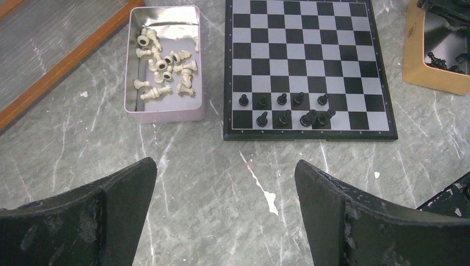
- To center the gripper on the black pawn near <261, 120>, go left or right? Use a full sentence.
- In this image, the black pawn near <261, 120> sits on the gripper's right.
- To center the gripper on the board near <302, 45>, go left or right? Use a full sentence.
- In this image, the board near <302, 45> sits on the gripper's right.
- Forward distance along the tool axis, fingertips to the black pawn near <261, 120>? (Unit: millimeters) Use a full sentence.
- The forward distance from the fingertips along the gripper's axis to the black pawn near <261, 120> is 172 millimeters.
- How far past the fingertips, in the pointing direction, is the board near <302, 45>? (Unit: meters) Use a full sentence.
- Ignoring sideways offset, the board near <302, 45> is ahead of the fingertips along the gripper's pointing direction by 0.310 meters.
